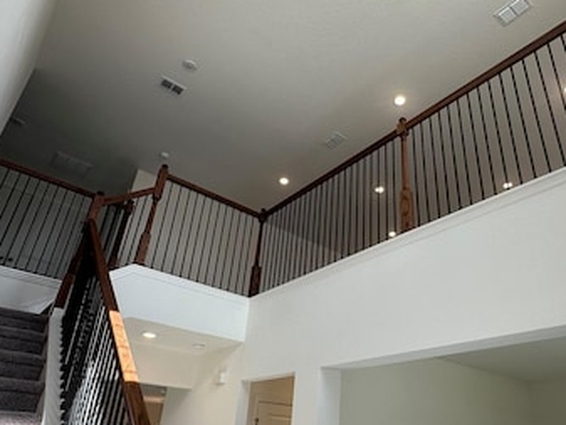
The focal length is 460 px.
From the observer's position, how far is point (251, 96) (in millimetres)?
4834

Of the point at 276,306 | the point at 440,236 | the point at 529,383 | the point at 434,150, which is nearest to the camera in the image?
the point at 440,236

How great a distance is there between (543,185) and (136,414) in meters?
2.18

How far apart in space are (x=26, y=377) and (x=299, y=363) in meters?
1.85

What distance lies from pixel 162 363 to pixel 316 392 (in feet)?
7.44

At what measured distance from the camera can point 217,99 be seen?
16.2 ft

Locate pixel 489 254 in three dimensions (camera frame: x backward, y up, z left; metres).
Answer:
(-2.43, -0.24, -1.17)

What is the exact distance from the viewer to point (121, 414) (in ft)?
6.12

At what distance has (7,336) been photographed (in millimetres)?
3570

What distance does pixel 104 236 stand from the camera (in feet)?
21.3

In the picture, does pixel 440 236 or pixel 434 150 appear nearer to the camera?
pixel 440 236

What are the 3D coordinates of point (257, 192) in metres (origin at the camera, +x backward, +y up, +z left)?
(-6.74, 0.28, 0.31)

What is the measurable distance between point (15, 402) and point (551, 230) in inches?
125

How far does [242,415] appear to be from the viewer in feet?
13.4

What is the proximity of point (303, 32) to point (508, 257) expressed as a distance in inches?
105

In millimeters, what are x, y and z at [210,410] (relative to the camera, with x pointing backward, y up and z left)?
(-4474, -1933, 665)

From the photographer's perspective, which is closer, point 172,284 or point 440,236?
point 440,236

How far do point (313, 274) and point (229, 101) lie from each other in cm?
221

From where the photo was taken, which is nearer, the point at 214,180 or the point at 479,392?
the point at 479,392

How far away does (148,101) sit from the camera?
5122mm

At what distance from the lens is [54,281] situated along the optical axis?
551 centimetres

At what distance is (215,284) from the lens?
636 centimetres

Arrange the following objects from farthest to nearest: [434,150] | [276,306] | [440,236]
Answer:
[434,150] > [276,306] > [440,236]
